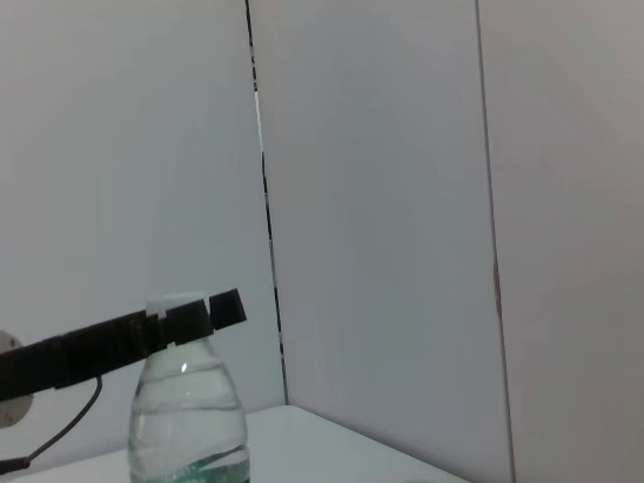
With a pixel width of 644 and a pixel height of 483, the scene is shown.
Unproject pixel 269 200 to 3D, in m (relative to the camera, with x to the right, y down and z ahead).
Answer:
(-0.070, -0.055, 0.947)

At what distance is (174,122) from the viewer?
882mm

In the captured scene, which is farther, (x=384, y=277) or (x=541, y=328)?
(x=384, y=277)

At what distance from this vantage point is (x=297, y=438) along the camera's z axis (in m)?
0.844

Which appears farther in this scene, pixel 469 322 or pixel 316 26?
pixel 316 26

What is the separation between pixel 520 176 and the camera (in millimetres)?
608

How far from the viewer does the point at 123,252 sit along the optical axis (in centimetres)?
85.7

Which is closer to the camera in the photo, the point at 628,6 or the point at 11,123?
the point at 628,6

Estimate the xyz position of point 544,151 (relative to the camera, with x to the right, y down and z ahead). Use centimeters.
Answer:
(18.2, -7.4, 58.3)

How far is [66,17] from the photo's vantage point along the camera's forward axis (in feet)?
2.675

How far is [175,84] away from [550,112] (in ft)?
1.596

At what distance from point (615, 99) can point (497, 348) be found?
0.249 m

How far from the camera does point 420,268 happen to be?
729 mm

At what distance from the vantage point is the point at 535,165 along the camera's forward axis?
1.945ft

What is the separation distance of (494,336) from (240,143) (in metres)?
0.434

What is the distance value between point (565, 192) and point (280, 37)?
1.479ft

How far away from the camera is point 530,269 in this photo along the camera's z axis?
2.011ft
